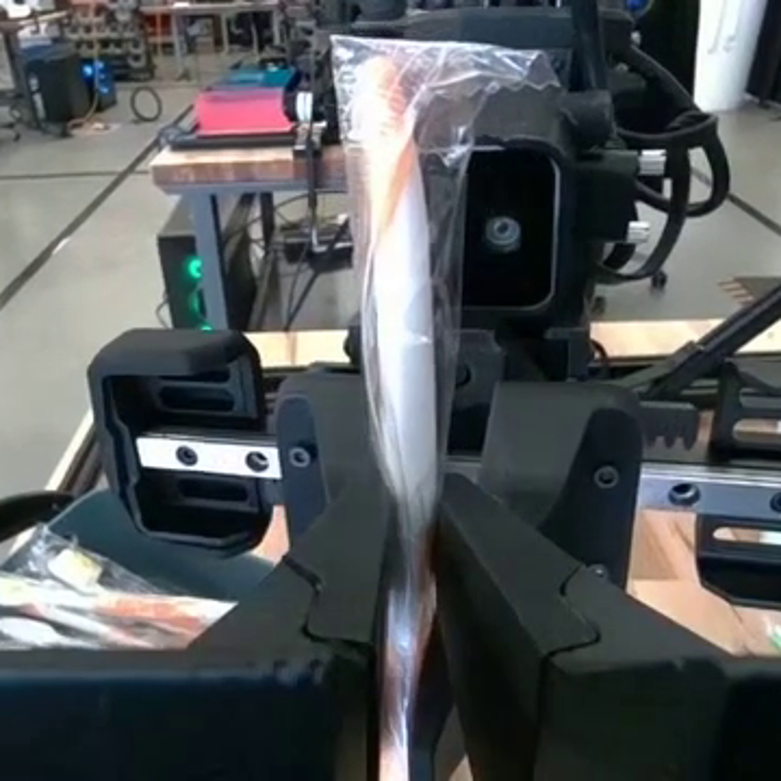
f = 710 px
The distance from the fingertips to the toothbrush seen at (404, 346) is 0.029 m.
